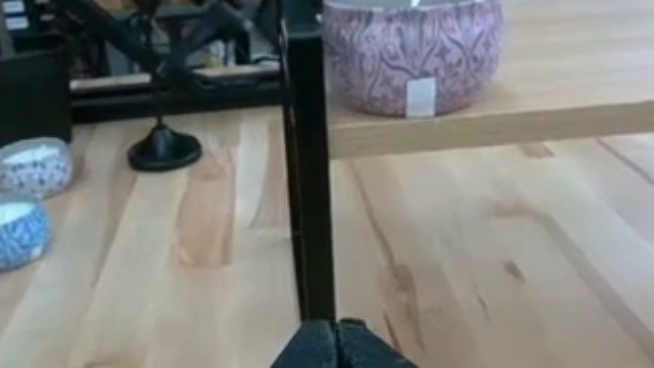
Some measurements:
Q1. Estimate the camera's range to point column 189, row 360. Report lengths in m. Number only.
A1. 0.340

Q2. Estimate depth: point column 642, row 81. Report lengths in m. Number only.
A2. 0.251

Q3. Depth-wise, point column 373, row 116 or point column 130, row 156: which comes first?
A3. point column 373, row 116

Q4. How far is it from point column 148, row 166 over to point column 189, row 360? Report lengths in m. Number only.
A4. 0.278

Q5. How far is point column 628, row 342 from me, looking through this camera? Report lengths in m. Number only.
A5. 0.340

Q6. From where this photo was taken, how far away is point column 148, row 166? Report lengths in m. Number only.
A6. 0.580

